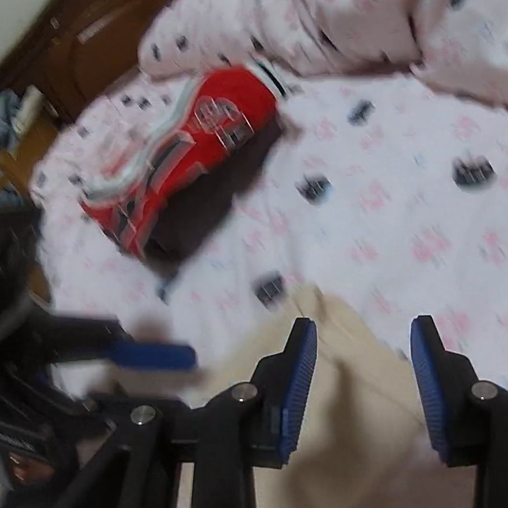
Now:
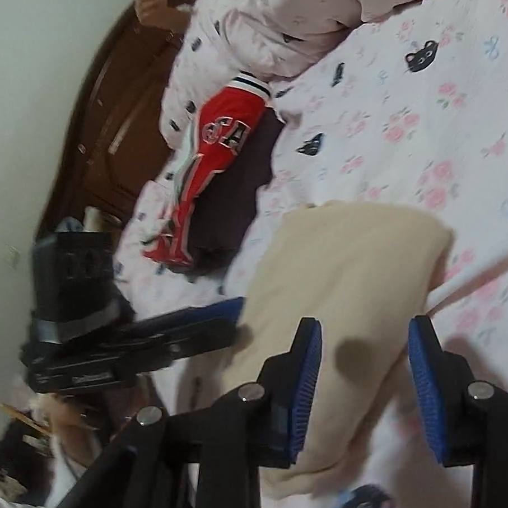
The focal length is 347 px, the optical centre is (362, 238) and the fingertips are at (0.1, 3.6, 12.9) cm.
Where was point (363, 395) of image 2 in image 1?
[342, 500]
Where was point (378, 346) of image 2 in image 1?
[365, 458]
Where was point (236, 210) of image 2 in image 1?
[205, 211]
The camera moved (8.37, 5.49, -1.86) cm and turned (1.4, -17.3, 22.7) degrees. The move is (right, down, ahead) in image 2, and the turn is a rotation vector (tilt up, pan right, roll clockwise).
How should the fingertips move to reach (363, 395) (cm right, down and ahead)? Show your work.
Same point in image 1: (342, 500)
Lens distortion: too large to triangulate
Estimated depth ≈ 14.0 cm
Right of the camera ≈ 0.1 cm
Down from the camera ≈ 6.9 cm
Offset = (right, down, depth) − fingertips = (0.1, 6.9, 14.0) − (0.1, 3.6, 12.9) = (0.0, 3.3, 1.1) cm
Between the fingers? no
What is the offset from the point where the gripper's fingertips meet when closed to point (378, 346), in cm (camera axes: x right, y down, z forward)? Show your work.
Same point in image 1: (365, 458)
Lens distortion: too large to triangulate
Estimated depth ≈ 14.7 cm
Right of the camera ≈ 0.7 cm
Down from the camera ≈ 4.8 cm
Offset = (right, down, depth) − fingertips = (0.7, 4.8, 14.7) − (0.1, 3.6, 12.9) = (0.6, 1.2, 1.8) cm
Between the fingers? maybe
